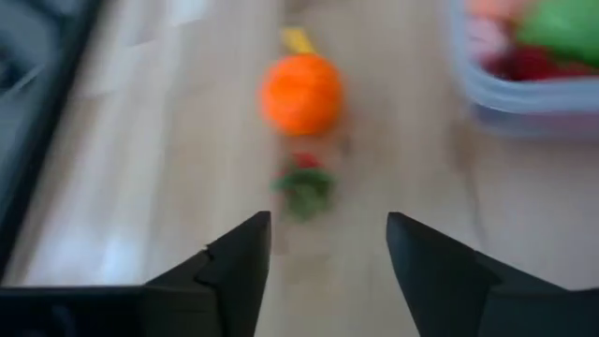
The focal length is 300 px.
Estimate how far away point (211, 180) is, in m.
0.223
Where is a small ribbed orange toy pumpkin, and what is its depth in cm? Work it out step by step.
Location: (302, 92)
Opposite edges: (261, 97), (342, 91)
Apparent span = √((342 − 261)² + (97 − 91)²) = 81 px
Real span ≈ 5.3 cm
Depth = focal length × real span / apparent span = 300 × 5.3 / 81 = 19.6 cm
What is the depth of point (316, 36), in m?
0.246
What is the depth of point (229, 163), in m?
0.224
